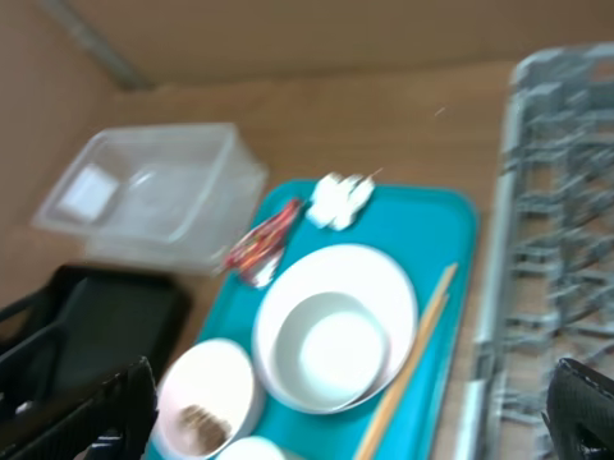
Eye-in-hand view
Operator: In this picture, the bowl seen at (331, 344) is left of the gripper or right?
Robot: left
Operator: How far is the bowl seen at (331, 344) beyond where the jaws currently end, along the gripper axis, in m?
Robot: 0.292
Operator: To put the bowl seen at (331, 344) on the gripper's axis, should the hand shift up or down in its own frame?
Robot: down
